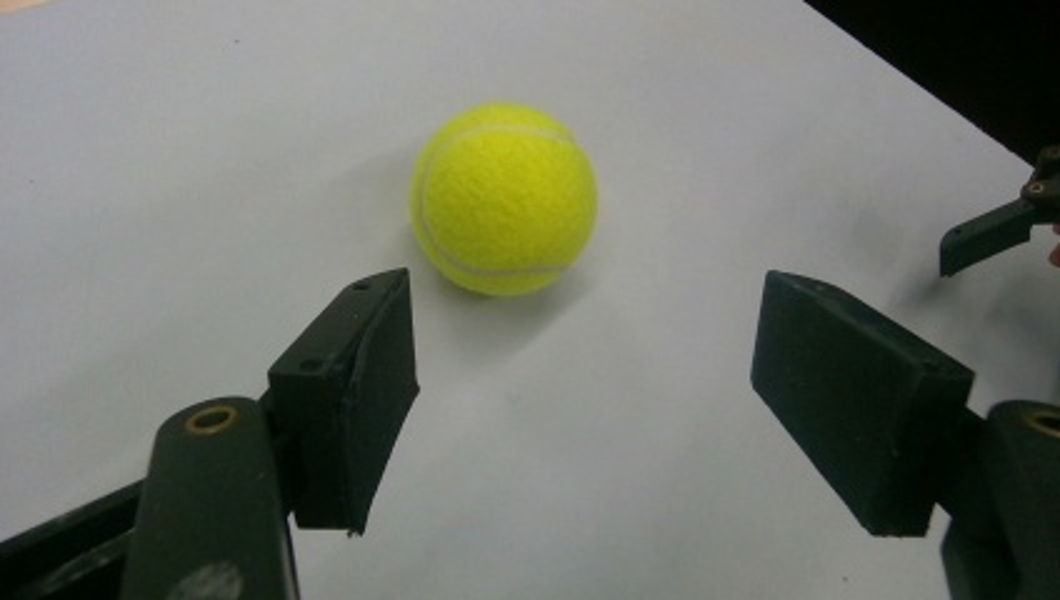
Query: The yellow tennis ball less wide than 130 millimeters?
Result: yes
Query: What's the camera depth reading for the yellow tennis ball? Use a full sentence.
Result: The image puts the yellow tennis ball at a depth of 164 millimeters.
